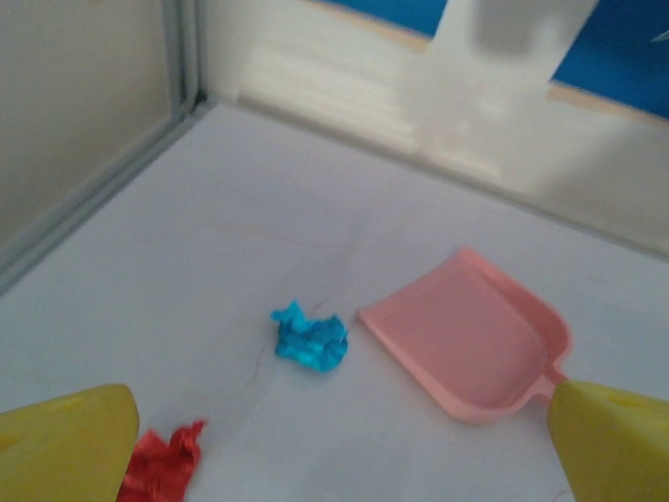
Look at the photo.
A stop to keep the pink dustpan from being shoved away by the gripper should go on which side of the pink dustpan, left or right, in the camera's view? Right
Someone facing the camera is told to glance toward the pink dustpan. With 12 o'clock straight ahead, should they glance nearer 9 o'clock or 3 o'clock? 9 o'clock
If motion from the blue scrap at (310, 336)'s position to the red scrap at (163, 464)'s position continued one more equal step, would it end up to the left or right of the red scrap at (163, 464)? Left
As seen from the camera, a string stretched from the gripper to the red scrap at (163, 464) would run in which direction, left or right? Left
Suppose scene points in front of the lens get negative z values. Which object's z is the maximum of the two, the red scrap at (163, 464) or the pink dustpan? The red scrap
If pixel rows were numbered from the bottom of the photo upward, which of the red scrap at (163, 464) or the blue scrap at (310, 336) would sit on a lower-numbered row? The red scrap
